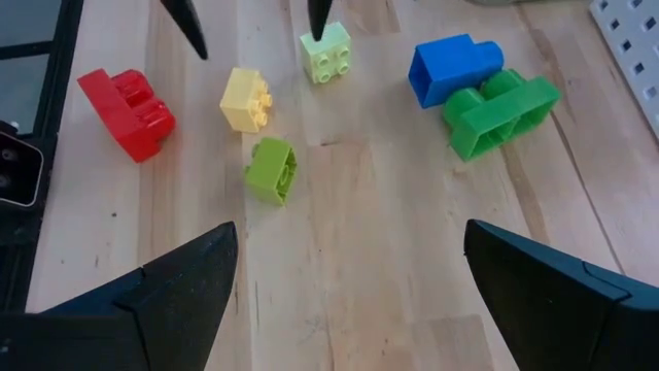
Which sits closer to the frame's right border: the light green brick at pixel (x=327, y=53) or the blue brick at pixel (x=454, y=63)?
the blue brick
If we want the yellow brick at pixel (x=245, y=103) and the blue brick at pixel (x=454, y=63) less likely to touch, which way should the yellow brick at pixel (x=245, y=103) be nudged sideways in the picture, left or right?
left
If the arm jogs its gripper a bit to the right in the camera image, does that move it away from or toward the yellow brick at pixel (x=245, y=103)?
away from
